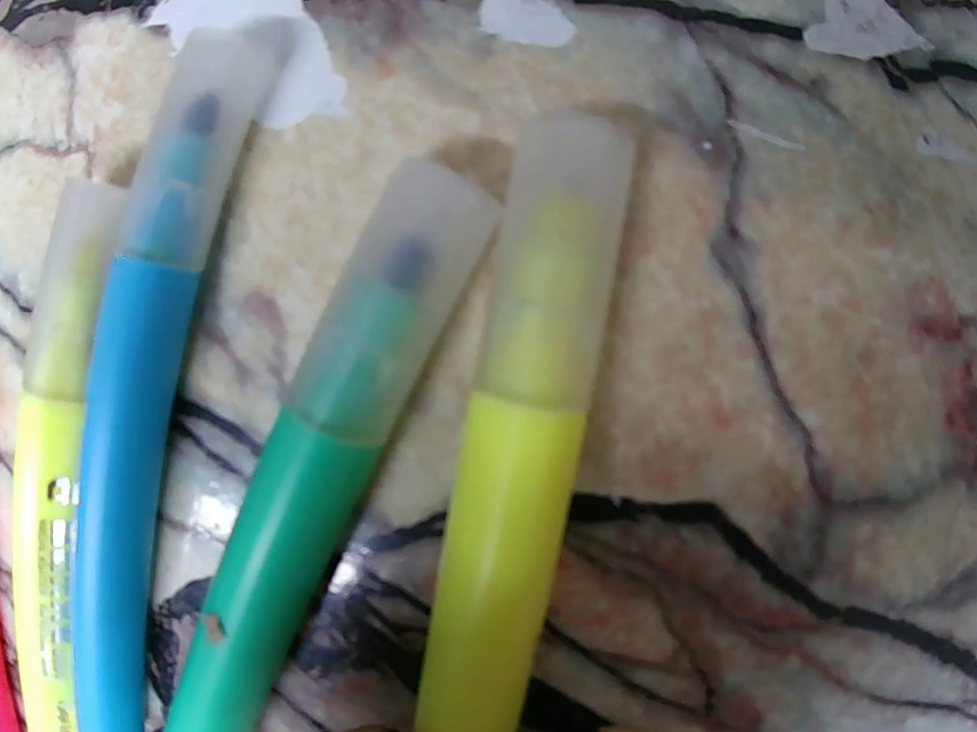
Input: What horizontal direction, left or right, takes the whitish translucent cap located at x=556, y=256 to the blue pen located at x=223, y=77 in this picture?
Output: left
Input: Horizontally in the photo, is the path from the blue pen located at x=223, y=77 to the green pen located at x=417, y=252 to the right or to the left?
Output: right
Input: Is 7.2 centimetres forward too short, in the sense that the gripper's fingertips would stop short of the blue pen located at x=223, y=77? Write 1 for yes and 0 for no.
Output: 0
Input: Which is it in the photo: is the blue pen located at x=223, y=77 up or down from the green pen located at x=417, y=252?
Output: up
